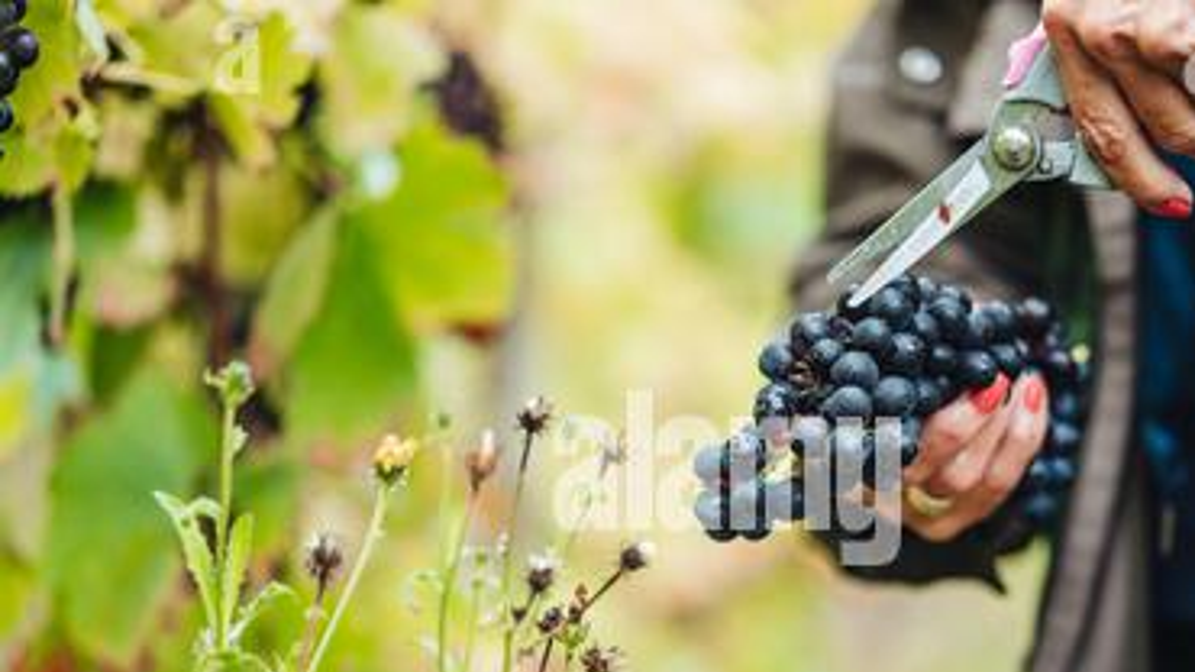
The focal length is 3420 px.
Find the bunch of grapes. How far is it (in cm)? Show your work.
Pixel: (886, 408)
Edges: (696, 470), (1083, 350)
Apparent size = sqrt((1083 - 696)^2 + (470 - 350)^2) = 405 px
Physical size ≈ 12.7 cm
Depth = focal length * physical size / apparent size = 3420 * 12.7 / 405 = 107.2 cm
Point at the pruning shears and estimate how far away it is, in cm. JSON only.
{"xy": [1002, 163], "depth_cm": 105.5}
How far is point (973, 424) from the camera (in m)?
1.147
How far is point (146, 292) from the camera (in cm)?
152.8
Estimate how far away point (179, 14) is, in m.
1.297
